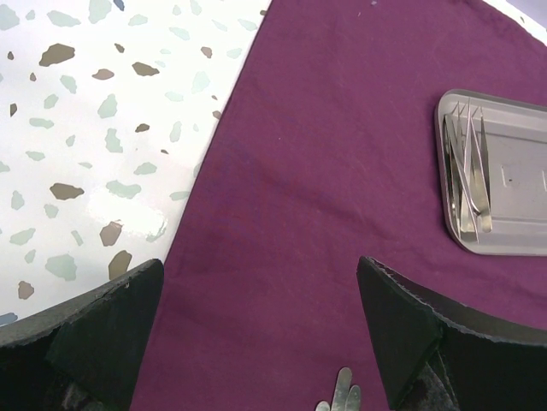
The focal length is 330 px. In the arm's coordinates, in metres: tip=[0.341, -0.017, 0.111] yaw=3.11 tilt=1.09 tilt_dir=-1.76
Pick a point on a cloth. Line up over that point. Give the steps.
Cloth: pixel (318, 179)
Going straight down, the gripper lands at: (227, 270)
Offset right in the picture ≈ 0.072 m
Offset up in the picture ≈ 0.074 m
Picture right, in the arm's axes = (cos(yaw), sin(yaw)) = (cos(3.11), sin(3.11)) = (-1.000, 0.032)
Picture up, in the arm's axes = (-sin(yaw), cos(yaw)) = (-0.032, -1.000)
Move = offset right × picture right + offset up × picture up = 0.072 × (-1.000, 0.032) + 0.074 × (-0.032, -1.000) = (-0.074, -0.072) m
Goal = tip + move = (0.341, -0.017) + (-0.074, -0.072) = (0.267, -0.089) m
Distance to move = √((-0.074)² + (-0.072)²) = 0.103 m
Lined up before the move (within 0.02 m)? 0.103 ≥ 0.02, so no
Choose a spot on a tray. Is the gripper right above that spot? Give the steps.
Tray: pixel (491, 137)
Going straight down, the gripper lands at: (227, 270)
Offset right in the picture ≈ 0.267 m
Offset up in the picture ≈ 0.137 m
Picture right, in the arm's axes = (cos(yaw), sin(yaw)) = (cos(3.11), sin(3.11)) = (-1.000, 0.032)
Picture up, in the arm's axes = (-sin(yaw), cos(yaw)) = (-0.032, -1.000)
Move = offset right × picture right + offset up × picture up = 0.267 × (-1.000, 0.032) + 0.137 × (-0.032, -1.000) = (-0.271, -0.128) m
Goal = tip + move = (0.341, -0.017) + (-0.271, -0.128) = (0.070, -0.145) m
Distance to move = √((-0.271)² + (-0.128)²) = 0.300 m
Lined up (within 0.02 m)? 0.300 ≥ 0.02, so no
